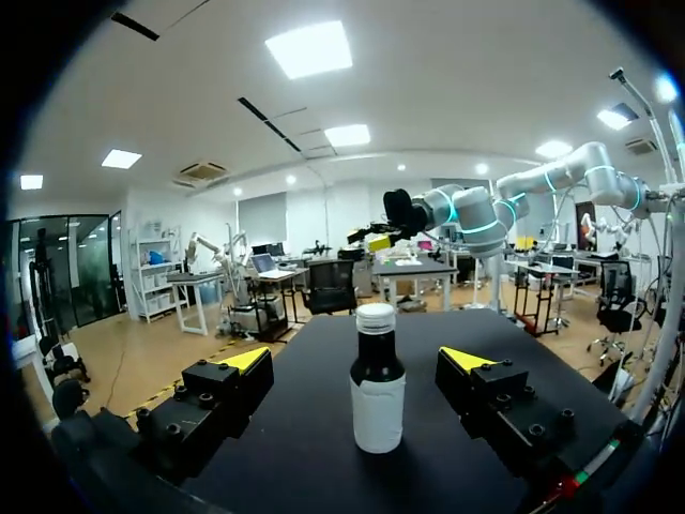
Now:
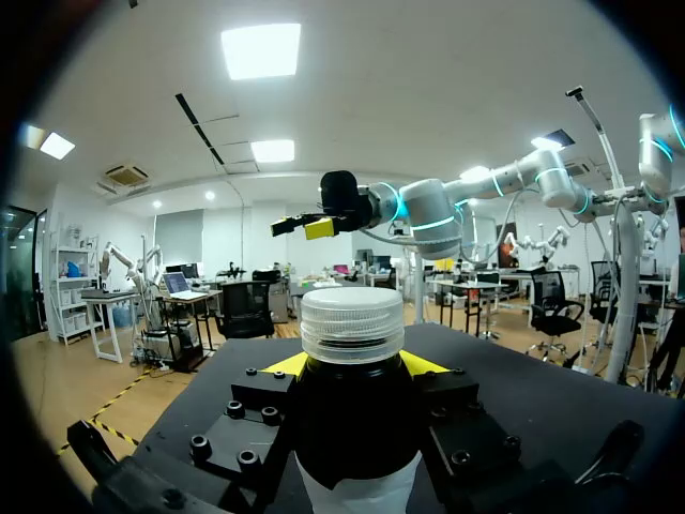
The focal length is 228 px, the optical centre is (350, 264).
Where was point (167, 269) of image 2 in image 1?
[253, 250]
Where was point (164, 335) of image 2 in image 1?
[251, 310]
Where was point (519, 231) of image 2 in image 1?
[597, 212]
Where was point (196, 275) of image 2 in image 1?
[282, 253]
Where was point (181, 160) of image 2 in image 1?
[257, 151]
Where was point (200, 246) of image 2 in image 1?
[285, 226]
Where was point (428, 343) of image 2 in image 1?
[476, 333]
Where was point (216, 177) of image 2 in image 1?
[295, 163]
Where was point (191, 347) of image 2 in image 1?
[276, 320]
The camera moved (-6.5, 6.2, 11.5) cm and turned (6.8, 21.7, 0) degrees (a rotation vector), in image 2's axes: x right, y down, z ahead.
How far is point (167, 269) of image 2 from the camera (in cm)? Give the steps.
Match in image 1: (253, 250)
Lens distortion: too large to triangulate
Estimated depth: about 333.4 cm
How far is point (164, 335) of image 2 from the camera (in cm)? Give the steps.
Match in image 1: (251, 310)
Lens distortion: too large to triangulate
Estimated depth: about 159.0 cm
